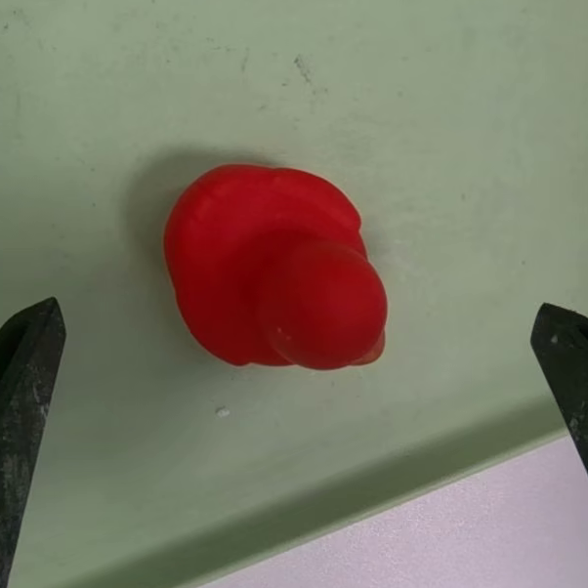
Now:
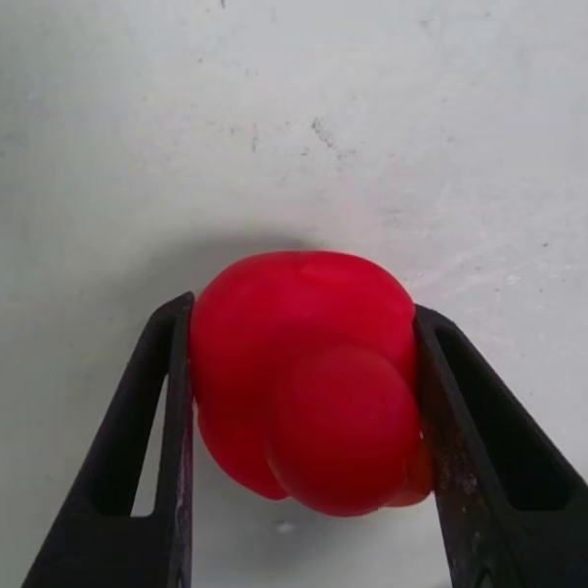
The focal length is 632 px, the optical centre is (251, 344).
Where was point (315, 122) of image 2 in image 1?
[298, 58]
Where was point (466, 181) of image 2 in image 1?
[411, 132]
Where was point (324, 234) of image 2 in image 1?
[291, 158]
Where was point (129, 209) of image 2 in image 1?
[123, 104]
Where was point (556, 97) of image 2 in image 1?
[488, 75]
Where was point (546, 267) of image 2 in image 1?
[461, 215]
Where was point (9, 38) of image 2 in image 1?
out of view
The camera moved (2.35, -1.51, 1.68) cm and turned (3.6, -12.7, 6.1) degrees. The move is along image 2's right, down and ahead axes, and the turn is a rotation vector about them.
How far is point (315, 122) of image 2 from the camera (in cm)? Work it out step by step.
In image 1: (298, 58)
Lens distortion: small
Corrected for the turn = (298, 58) rotated by (-3.6, 12.7, -6.1) degrees = (411, 84)
Parallax in x = 411 − 315 = 96 px
Pixels from centre = 411 − 251 = 160 px
Depth = (focal length × move right − pixels from centre × move ahead) ÷ parallax = (632 × 2.35 − 160 × 1.68) ÷ 96 = (1485.2 − 268.8) ÷ 96 = 1216.4 ÷ 96 = 12.7 cm
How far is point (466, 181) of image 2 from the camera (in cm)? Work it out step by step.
In image 1: (411, 132)
Lens distortion: small
Corrected for the turn = (411, 132) rotated by (-3.6, 12.7, -6.1) degrees = (542, 136)
Parallax in x = 542 − 466 = 76 px
Pixels from centre = 542 − 251 = 291 px
Depth = (focal length × move right − pixels from centre × move ahead) ÷ parallax = (632 × 2.35 − 291 × 1.68) ÷ 76 = (1485.2 − 488.88) ÷ 76 = 996.32 ÷ 76 = 13.1 cm
